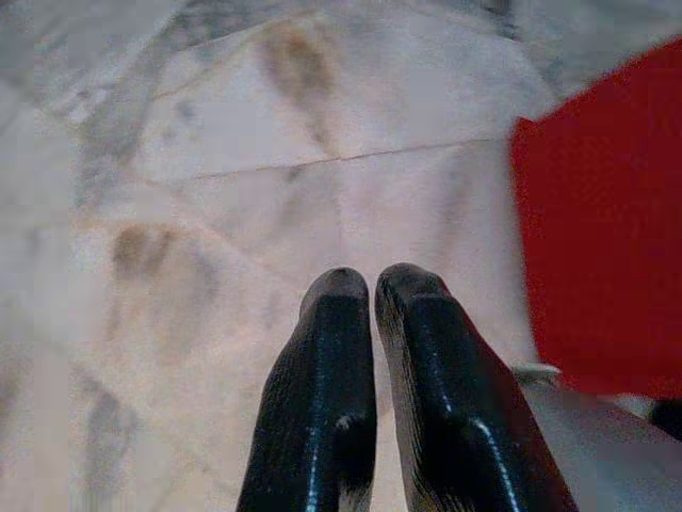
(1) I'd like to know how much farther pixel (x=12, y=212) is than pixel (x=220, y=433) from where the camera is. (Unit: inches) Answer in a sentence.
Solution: Compared with pixel (x=220, y=433), pixel (x=12, y=212) is farther from the lens by 5.9 inches.
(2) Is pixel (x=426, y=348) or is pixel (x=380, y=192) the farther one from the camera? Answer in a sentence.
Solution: Of pixel (x=426, y=348) and pixel (x=380, y=192), the more remote from the camera is pixel (x=380, y=192).
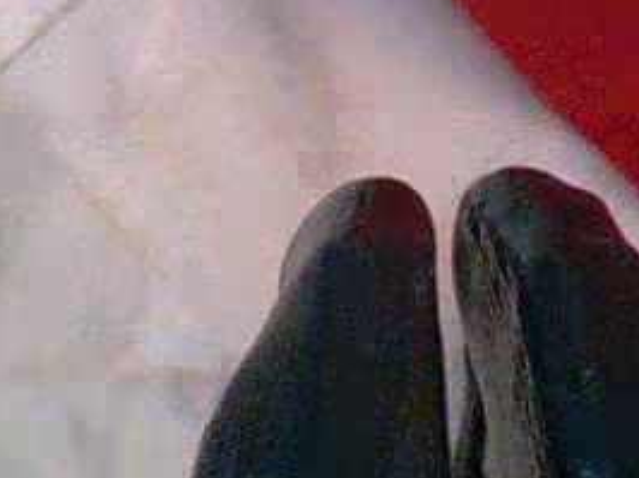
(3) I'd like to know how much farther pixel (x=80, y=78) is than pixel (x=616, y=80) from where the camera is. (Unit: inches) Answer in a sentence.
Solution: Compared with pixel (x=616, y=80), pixel (x=80, y=78) is farther from the lens by 5.0 inches.
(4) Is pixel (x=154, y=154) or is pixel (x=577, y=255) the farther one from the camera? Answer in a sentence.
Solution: Of pixel (x=154, y=154) and pixel (x=577, y=255), the more remote from the camera is pixel (x=154, y=154).
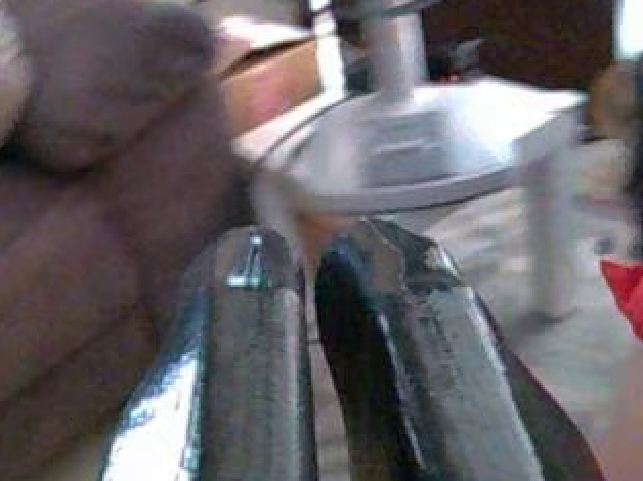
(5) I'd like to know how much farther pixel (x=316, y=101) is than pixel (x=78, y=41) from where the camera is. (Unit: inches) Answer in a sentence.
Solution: Compared with pixel (x=78, y=41), pixel (x=316, y=101) is farther from the lens by 10.4 inches.
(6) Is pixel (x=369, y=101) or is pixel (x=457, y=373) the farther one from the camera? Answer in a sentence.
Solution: Of pixel (x=369, y=101) and pixel (x=457, y=373), the more remote from the camera is pixel (x=369, y=101).
